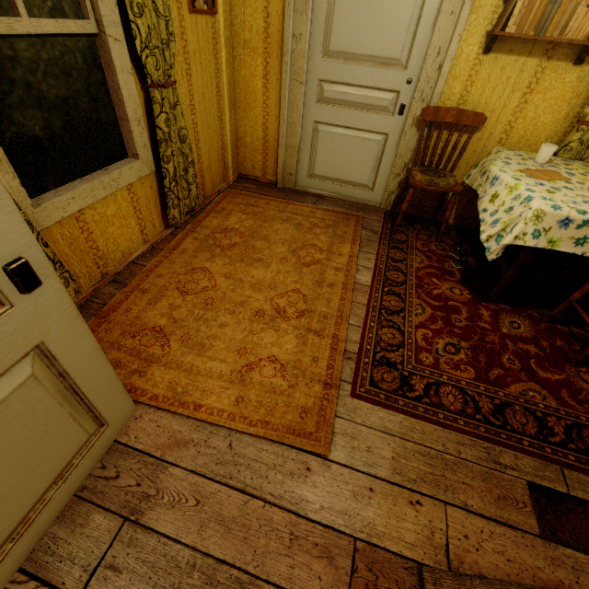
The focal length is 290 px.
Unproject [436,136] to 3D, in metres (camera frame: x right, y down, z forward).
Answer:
(1.42, -1.57, 2.93)

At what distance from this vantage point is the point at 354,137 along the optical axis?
320 cm

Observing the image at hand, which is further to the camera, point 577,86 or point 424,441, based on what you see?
point 577,86

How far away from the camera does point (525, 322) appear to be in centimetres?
229

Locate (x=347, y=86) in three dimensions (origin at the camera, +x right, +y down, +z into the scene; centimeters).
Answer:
(53, -208, 295)

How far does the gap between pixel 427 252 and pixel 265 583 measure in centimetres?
273

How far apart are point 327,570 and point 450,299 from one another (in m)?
1.99

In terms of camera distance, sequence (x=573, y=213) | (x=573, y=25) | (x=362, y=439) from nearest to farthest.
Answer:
(x=362, y=439) < (x=573, y=213) < (x=573, y=25)

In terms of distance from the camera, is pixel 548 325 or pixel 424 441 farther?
pixel 548 325

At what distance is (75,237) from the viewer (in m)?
1.88

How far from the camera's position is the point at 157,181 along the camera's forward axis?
8.06ft

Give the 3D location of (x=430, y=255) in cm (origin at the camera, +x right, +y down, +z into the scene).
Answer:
(132, -38, 287)

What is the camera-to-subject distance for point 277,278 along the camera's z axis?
241 centimetres

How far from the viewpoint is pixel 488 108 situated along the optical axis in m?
2.68

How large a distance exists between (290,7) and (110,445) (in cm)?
358

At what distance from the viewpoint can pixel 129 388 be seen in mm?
1620

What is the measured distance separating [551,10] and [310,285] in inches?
101

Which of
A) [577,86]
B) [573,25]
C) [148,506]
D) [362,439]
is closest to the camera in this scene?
[148,506]

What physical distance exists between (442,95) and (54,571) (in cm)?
399

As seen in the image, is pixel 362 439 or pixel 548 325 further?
pixel 548 325

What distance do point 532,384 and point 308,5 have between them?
11.5ft

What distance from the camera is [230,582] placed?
112 centimetres

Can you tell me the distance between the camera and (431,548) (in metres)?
1.24
